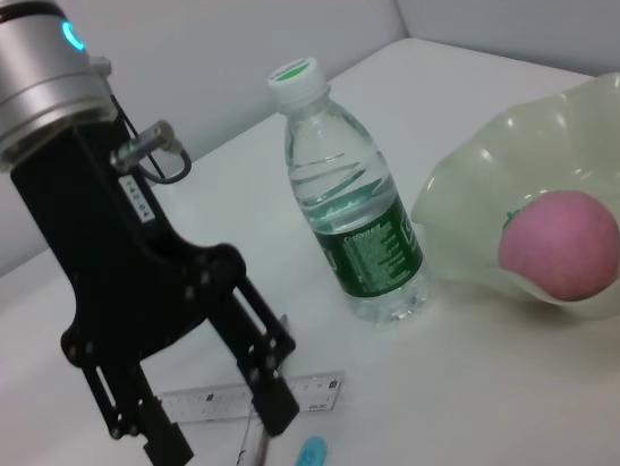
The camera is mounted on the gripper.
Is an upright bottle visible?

Yes

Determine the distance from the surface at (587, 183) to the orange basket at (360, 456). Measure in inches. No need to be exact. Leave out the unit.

No orange basket in view

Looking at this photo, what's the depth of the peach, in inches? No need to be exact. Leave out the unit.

15

